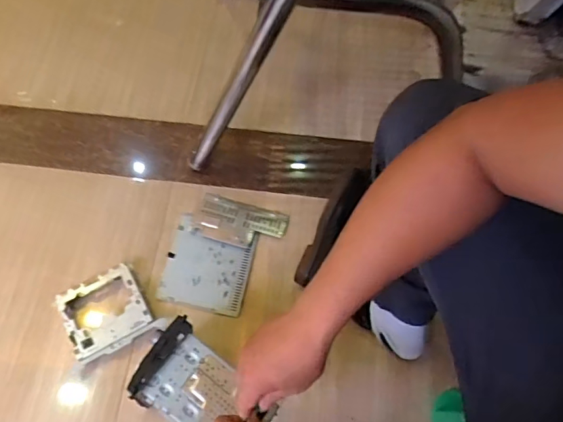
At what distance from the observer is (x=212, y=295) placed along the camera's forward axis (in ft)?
2.876

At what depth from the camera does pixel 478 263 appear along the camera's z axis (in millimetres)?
492

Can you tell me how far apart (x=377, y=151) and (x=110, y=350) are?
56.0 cm

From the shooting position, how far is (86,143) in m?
1.035

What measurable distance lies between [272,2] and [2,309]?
2.307 ft

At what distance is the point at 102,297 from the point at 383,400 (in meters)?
0.525

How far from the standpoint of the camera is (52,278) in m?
0.852

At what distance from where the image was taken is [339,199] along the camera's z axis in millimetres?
897

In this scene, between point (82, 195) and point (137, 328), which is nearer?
point (137, 328)

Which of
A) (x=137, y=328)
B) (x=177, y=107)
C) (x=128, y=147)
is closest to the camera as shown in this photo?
(x=137, y=328)

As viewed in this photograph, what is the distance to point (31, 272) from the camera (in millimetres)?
855

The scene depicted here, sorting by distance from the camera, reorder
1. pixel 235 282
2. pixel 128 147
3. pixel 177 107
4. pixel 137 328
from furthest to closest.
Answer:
1. pixel 177 107
2. pixel 128 147
3. pixel 235 282
4. pixel 137 328

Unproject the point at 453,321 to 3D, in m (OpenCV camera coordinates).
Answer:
(0.176, 0.114, 0.502)

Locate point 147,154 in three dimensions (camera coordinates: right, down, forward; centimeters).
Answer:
(-28.8, -12.0, 99.2)

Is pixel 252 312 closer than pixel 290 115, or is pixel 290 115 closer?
pixel 252 312

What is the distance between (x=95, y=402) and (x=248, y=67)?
61.1cm

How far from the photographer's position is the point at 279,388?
46.1 cm

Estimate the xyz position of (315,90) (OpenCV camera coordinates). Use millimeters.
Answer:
(80, -288, 1141)

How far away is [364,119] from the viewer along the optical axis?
1.147 meters

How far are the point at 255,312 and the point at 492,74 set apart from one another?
773 mm

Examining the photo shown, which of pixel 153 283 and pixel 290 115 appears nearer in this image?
pixel 153 283

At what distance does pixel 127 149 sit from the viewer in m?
1.016

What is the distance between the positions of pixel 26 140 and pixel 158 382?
66.5cm
